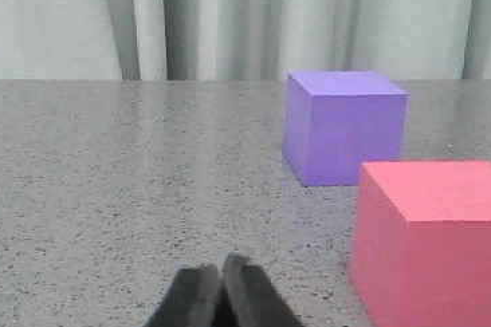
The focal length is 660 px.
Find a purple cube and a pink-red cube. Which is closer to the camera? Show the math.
Purple cube: pixel (344, 125), depth ≈ 40.0 cm
Pink-red cube: pixel (456, 245), depth ≈ 24.3 cm
Comparison: 24.3 < 40.0
Answer: pink-red cube
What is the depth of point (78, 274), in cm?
30.9
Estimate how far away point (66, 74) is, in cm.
64.9
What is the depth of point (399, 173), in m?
0.280
